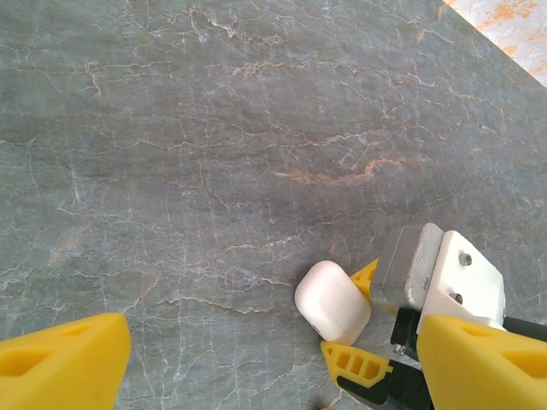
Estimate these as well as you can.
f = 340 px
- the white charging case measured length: 5.9 cm
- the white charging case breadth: 4.2 cm
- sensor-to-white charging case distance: 23.3 cm
